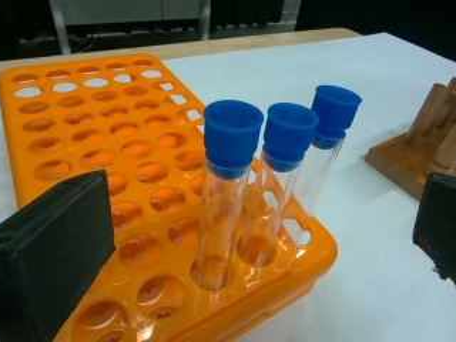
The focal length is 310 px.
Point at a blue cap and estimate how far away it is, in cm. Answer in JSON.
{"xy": [232, 117], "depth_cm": 8.8}
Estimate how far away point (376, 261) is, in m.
0.202
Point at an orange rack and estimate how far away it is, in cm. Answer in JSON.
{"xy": [101, 113], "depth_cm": 20.8}
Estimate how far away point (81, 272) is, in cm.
7.2
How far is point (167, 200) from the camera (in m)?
0.161
